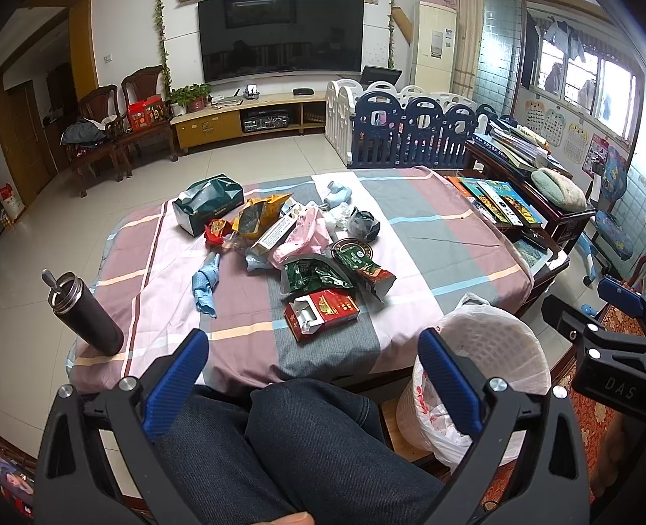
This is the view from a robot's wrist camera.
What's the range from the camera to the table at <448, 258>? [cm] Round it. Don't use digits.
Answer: Fifty centimetres.
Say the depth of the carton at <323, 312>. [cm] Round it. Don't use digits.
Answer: Thirty-eight centimetres.
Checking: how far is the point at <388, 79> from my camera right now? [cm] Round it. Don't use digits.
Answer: Two hundred twenty-seven centimetres.
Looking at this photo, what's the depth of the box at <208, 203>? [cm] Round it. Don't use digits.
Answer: Fifty-three centimetres.
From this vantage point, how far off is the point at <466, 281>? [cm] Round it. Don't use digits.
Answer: Forty-six centimetres.
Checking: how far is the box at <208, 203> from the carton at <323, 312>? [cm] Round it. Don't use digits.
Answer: Thirty-six centimetres.
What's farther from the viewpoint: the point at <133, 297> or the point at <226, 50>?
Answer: The point at <226, 50>.
